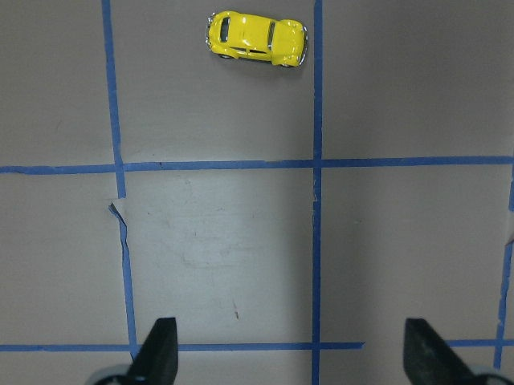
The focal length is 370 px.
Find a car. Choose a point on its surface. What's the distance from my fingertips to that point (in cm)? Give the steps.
Where the fingertips would meet: at (288, 327), depth: about 16.0 cm
Car: at (236, 35), depth: about 40.4 cm
Ahead = object depth - fingertip depth = 40.4 - 16.0 = 24.4 cm
Right of the fingertips: about -3.7 cm
Down from the fingertips: about -22.9 cm
Distance = sqrt(ahead^2 + right^2 + down^2) = sqrt(24.4^2 + (-3.7)^2 + (-22.9)^2) = 33.7 cm
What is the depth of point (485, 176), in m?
0.456
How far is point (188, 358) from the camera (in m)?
0.500
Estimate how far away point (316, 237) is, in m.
0.471
